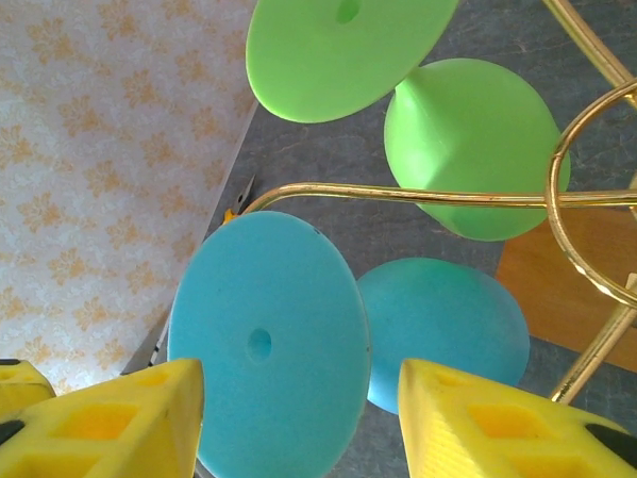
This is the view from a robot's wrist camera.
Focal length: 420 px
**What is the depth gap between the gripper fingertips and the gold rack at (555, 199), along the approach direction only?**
2.3 centimetres

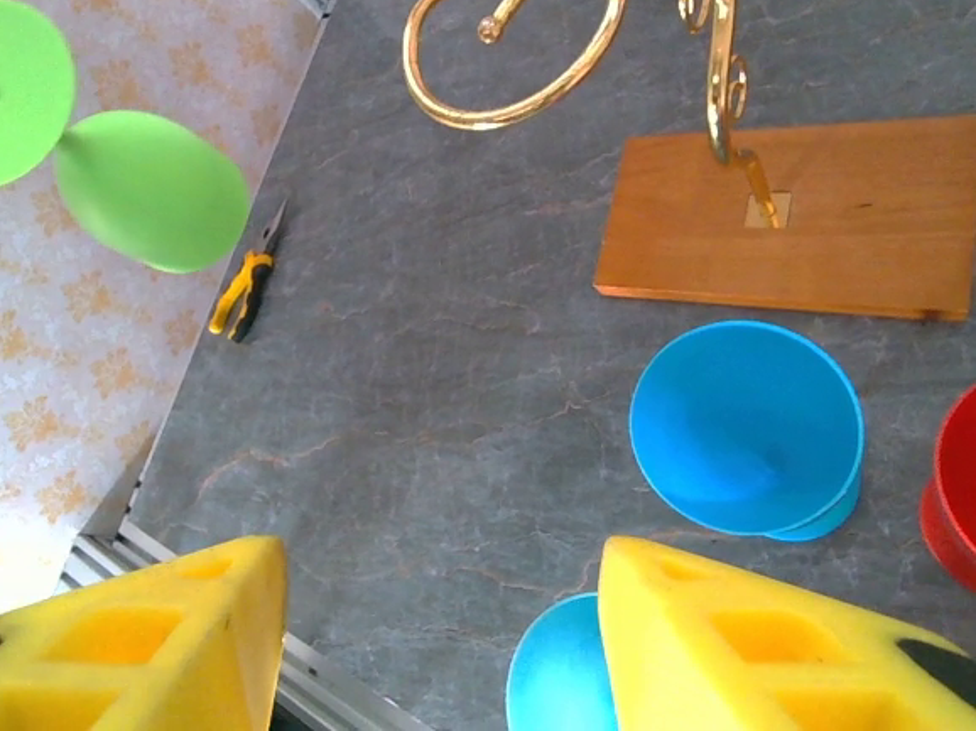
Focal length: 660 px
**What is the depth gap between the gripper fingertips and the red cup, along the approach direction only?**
9.8 centimetres

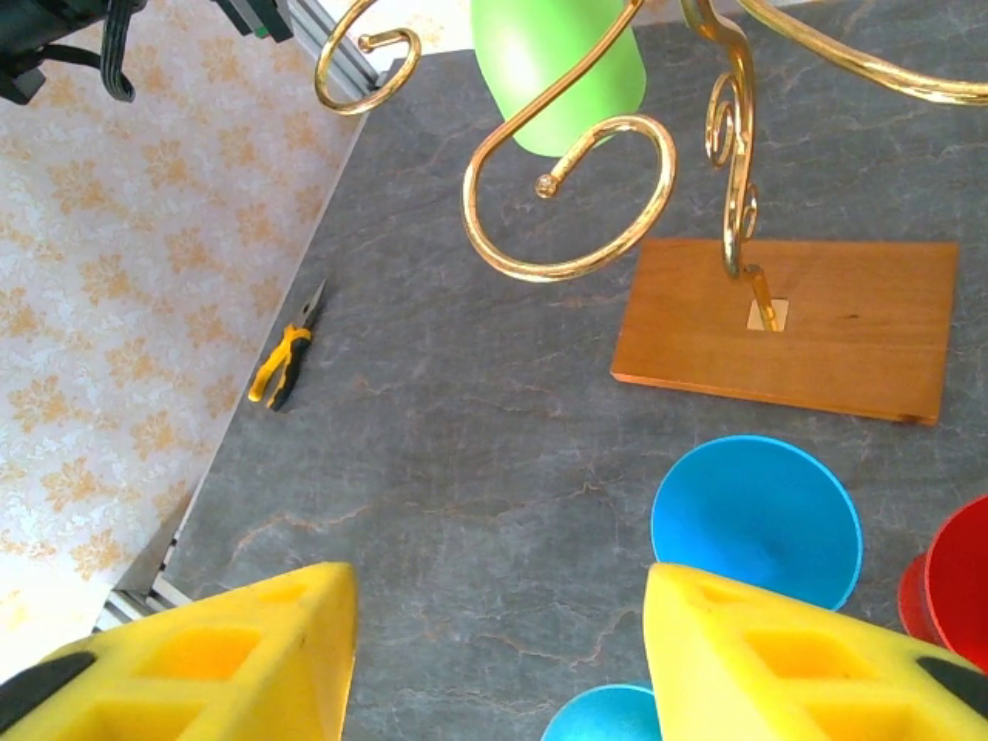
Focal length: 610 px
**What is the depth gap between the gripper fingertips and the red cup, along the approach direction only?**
10.4 centimetres

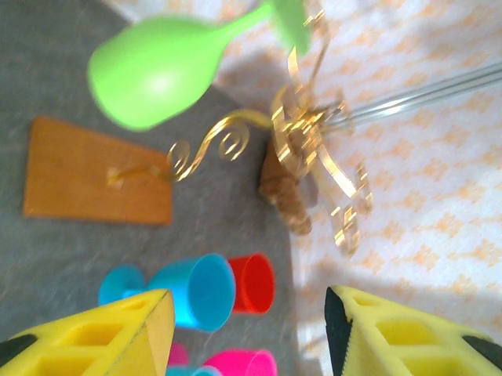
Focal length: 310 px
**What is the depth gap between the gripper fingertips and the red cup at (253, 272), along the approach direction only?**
29.3 centimetres

